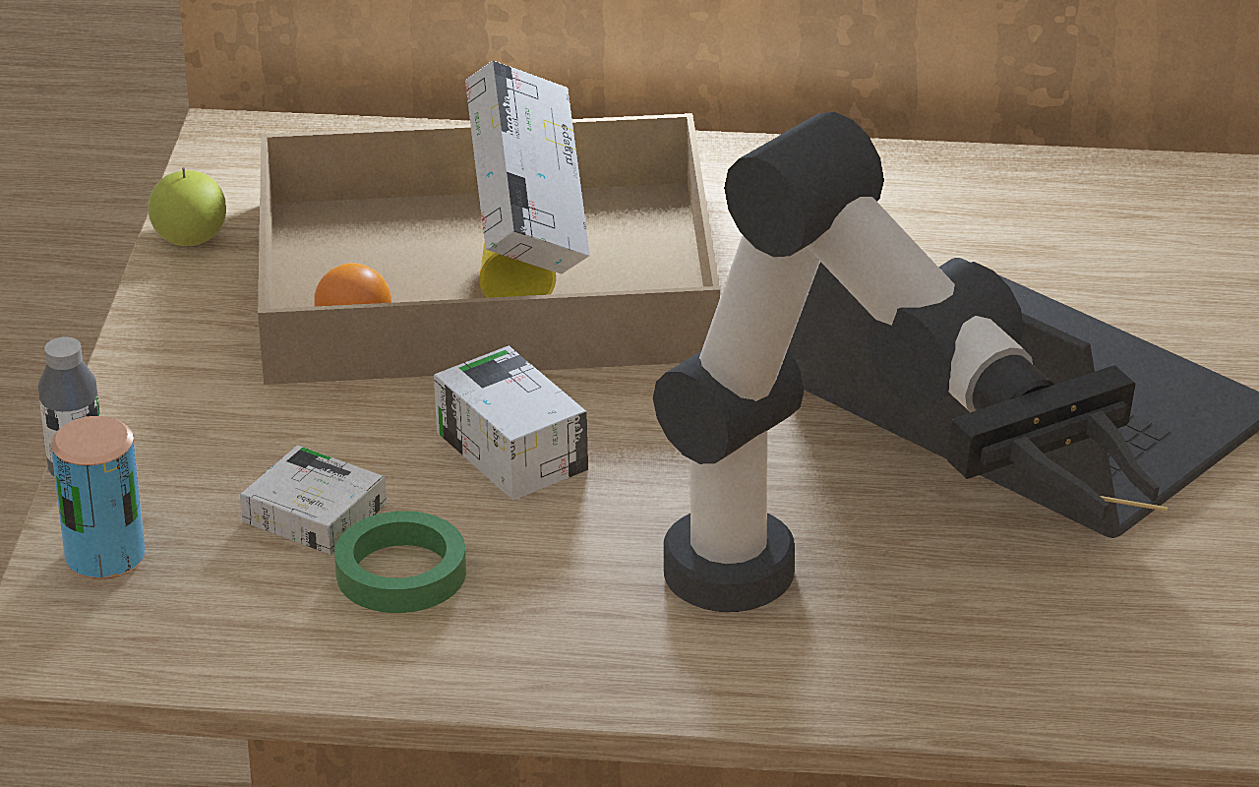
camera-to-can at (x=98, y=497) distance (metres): 3.18
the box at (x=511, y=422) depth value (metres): 3.30
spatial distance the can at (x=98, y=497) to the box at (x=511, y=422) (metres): 0.35
